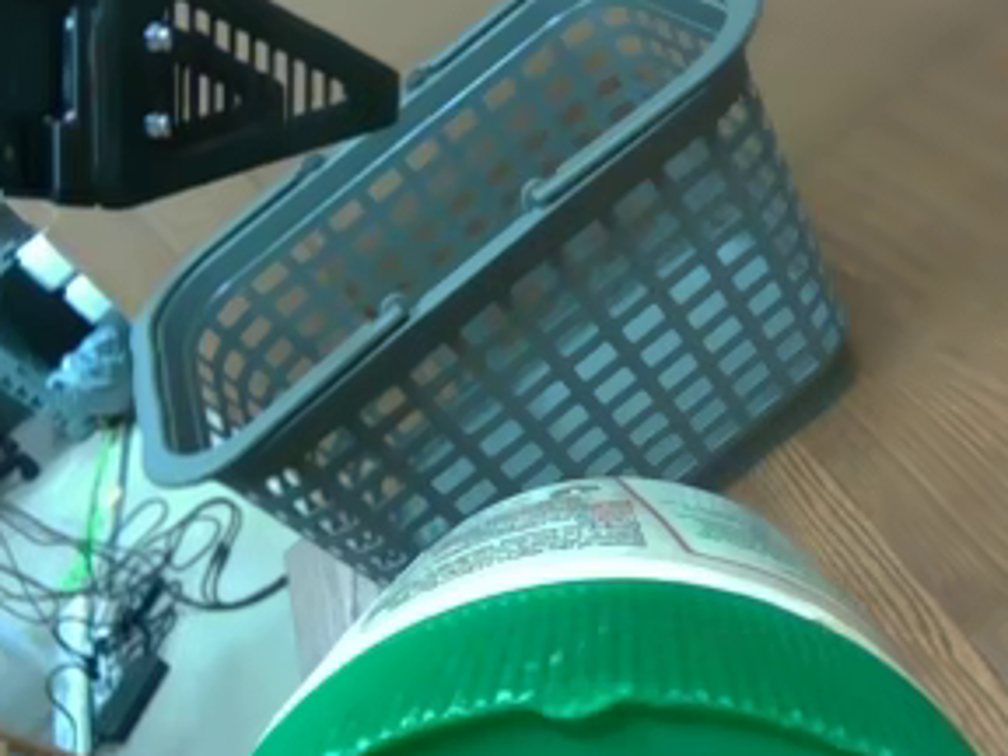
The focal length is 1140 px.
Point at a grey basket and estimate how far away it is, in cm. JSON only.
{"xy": [519, 306], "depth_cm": 63.2}
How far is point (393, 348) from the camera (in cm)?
59.8
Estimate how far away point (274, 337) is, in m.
0.843
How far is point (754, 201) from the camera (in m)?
0.664
